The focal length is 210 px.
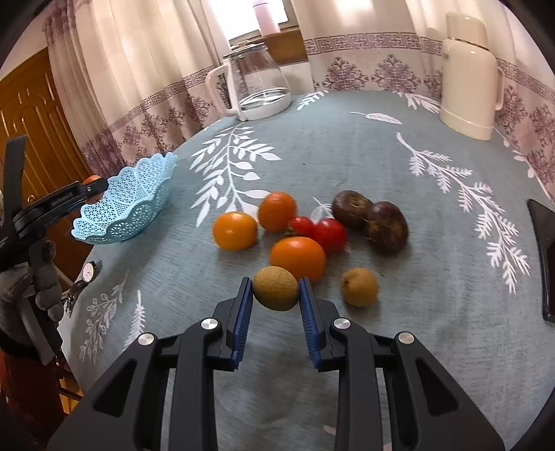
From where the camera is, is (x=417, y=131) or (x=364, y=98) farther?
(x=364, y=98)

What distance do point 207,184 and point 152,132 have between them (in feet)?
3.041

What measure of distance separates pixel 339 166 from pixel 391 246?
0.468 ft

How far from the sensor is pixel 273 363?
0.410ft

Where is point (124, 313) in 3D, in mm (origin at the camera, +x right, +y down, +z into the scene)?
(-173, 96, 185)

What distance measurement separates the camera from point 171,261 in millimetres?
219

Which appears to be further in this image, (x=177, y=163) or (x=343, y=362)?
(x=177, y=163)

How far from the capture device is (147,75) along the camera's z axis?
1.949 feet

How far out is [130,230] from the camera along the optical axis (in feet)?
0.768

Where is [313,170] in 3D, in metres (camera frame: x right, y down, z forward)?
(0.048, -0.075, 0.264)

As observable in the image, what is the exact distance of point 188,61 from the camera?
0.547m

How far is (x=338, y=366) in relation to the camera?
63mm

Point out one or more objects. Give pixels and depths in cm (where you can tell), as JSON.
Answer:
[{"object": "cream thermos", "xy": [468, 79]}, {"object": "glass kettle", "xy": [256, 83]}, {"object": "wristwatch", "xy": [88, 272]}, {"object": "small brownish-green fruit", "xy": [275, 292], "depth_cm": 11.2}]

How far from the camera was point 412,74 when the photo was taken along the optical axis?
1.210ft

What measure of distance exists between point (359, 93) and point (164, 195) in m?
0.511

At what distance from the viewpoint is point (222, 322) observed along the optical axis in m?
0.080

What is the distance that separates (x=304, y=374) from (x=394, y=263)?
109mm

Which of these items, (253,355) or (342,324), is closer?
(342,324)
